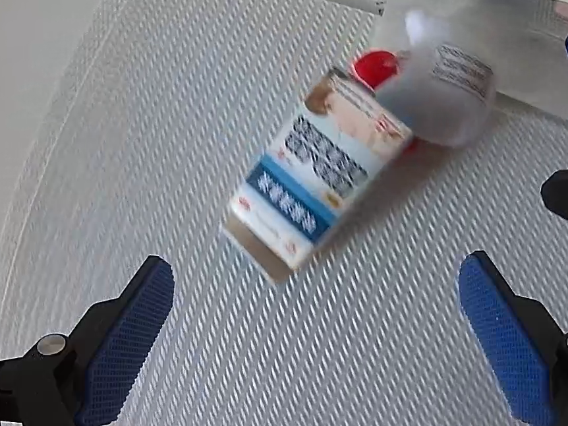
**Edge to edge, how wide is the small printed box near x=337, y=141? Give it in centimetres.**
3.5 centimetres.

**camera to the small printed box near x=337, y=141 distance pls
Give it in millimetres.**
134 millimetres.

